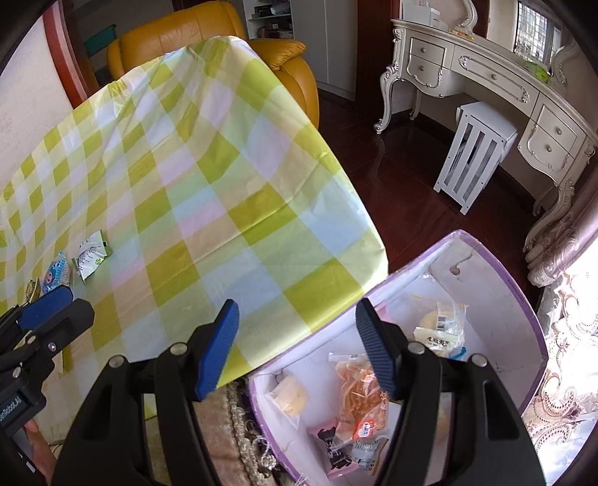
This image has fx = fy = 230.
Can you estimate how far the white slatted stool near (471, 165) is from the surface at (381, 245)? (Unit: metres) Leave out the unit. 0.954
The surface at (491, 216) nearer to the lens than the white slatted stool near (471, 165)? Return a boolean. false
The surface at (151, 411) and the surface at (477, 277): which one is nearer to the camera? surface at (151, 411)
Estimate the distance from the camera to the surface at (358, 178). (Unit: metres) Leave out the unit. 1.110
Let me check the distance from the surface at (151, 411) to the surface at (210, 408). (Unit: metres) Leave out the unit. 0.063
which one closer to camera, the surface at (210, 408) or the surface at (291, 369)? surface at (210, 408)
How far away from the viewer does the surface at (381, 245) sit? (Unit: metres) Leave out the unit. 0.204
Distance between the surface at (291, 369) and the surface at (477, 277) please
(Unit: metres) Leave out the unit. 0.287
